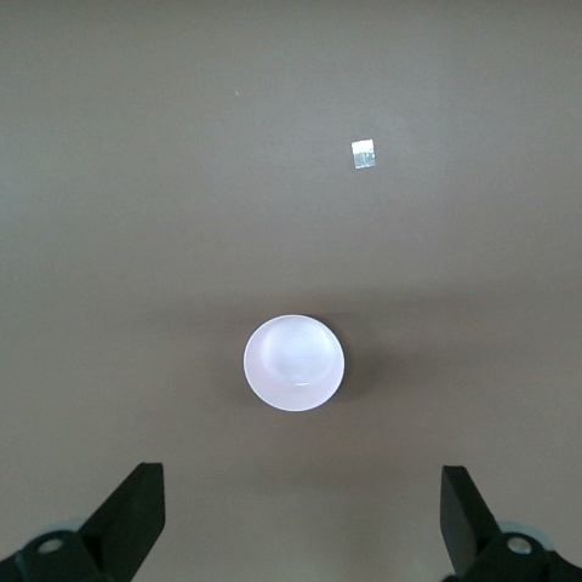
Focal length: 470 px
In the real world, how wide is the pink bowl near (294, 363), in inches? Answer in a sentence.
The width across the pink bowl near (294, 363) works out to 4.9 inches.
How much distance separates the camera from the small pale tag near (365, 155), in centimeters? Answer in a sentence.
From the lens, the small pale tag near (365, 155) is about 55.2 centimeters away.
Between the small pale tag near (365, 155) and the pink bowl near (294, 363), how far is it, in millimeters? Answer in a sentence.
The segment joining the pink bowl near (294, 363) and the small pale tag near (365, 155) has a length of 270 millimeters.
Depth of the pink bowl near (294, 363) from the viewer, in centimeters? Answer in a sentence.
The pink bowl near (294, 363) sits 60.2 centimeters from the camera.
